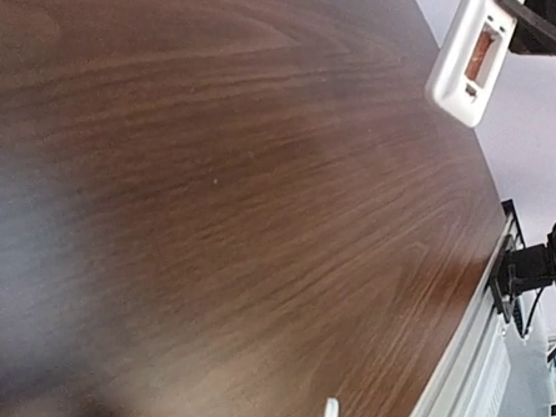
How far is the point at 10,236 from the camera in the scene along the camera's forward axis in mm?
118

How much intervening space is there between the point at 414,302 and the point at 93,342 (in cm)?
24.1

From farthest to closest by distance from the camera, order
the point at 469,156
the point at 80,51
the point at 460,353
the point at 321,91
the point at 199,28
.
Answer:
the point at 469,156 > the point at 460,353 > the point at 321,91 > the point at 199,28 > the point at 80,51

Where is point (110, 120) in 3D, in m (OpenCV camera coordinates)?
(-0.068, -0.036, 0.160)

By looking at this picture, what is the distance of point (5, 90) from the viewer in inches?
5.04

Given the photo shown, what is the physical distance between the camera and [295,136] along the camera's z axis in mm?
251

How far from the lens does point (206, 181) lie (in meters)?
0.188

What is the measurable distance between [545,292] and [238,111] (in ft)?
2.429

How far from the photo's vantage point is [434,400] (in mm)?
283

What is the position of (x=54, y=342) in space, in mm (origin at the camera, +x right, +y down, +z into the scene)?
(-73, 41, 118)

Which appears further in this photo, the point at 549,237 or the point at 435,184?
the point at 549,237

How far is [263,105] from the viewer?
23.6cm

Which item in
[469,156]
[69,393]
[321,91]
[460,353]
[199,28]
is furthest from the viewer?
[469,156]

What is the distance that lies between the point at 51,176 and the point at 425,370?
0.910ft

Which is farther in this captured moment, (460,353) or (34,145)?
(460,353)

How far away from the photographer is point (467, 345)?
364 millimetres

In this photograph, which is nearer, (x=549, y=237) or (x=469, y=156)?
(x=549, y=237)

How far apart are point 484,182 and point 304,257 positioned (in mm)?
485

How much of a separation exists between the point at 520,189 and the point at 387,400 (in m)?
0.609

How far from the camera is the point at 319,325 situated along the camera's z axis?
0.214 m

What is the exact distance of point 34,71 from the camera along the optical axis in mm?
139

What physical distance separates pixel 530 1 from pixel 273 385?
0.322 m

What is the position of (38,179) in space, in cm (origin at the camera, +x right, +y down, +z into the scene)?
(-8.3, -1.1, 13.0)
